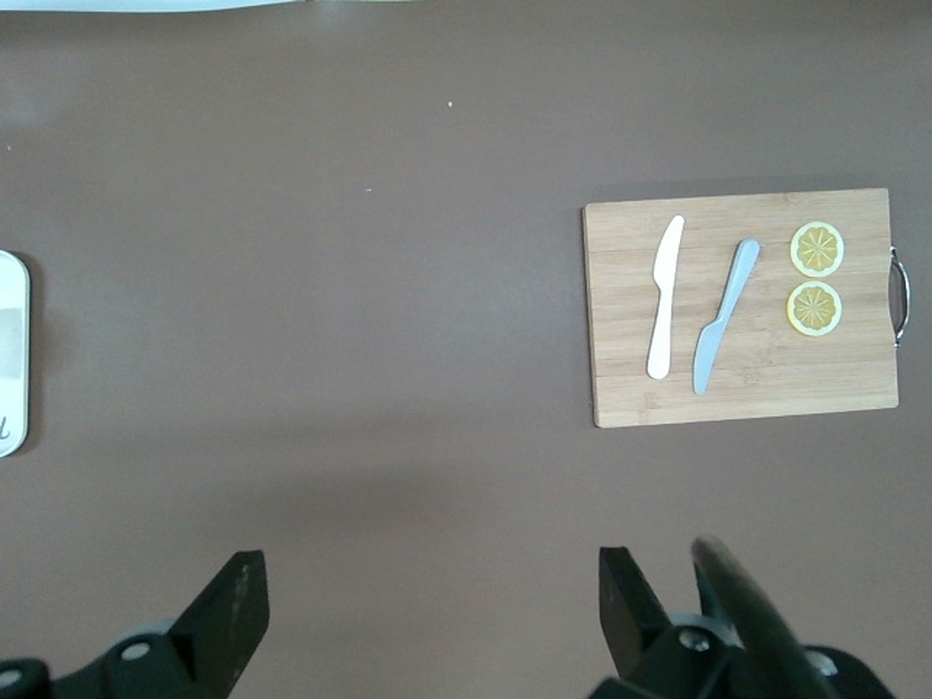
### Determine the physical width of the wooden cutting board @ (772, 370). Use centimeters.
About 32.3 cm

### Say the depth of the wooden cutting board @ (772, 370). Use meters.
About 0.598 m

